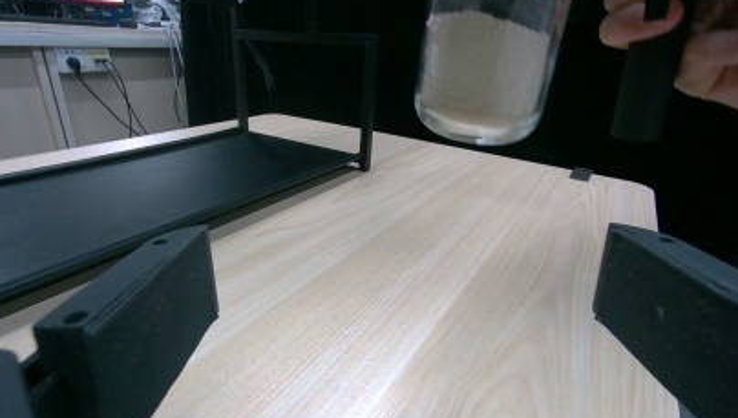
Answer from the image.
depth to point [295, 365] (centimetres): 16.1
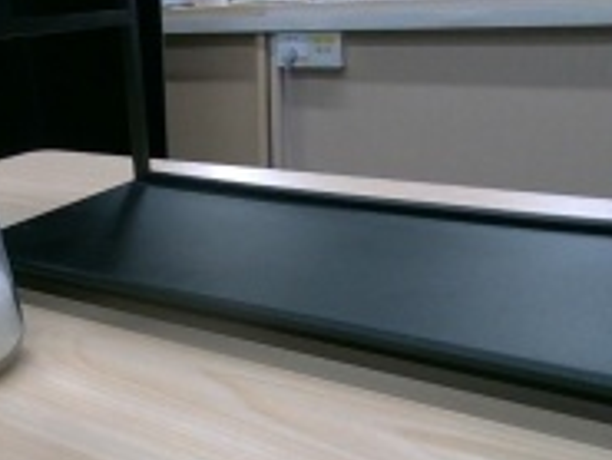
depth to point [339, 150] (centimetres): 146.6
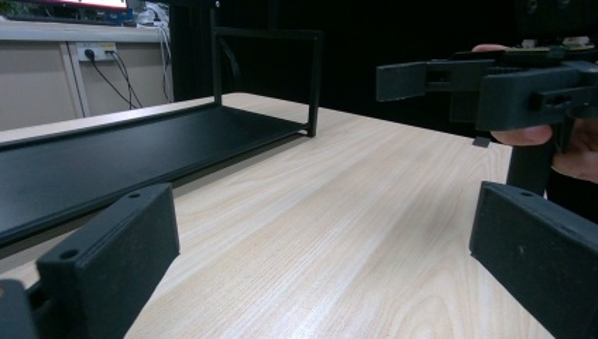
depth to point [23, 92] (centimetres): 124.7
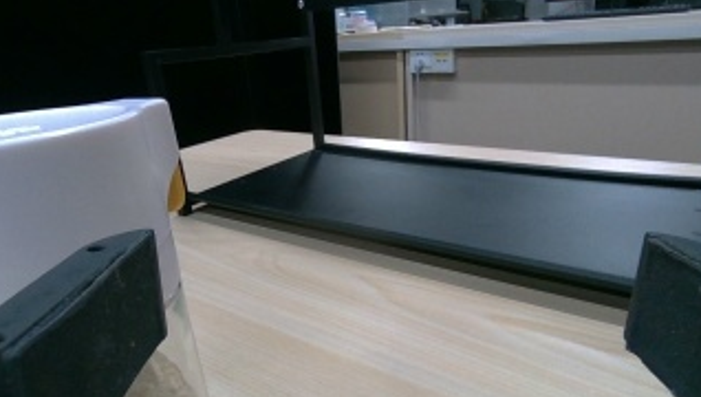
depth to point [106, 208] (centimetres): 7.6
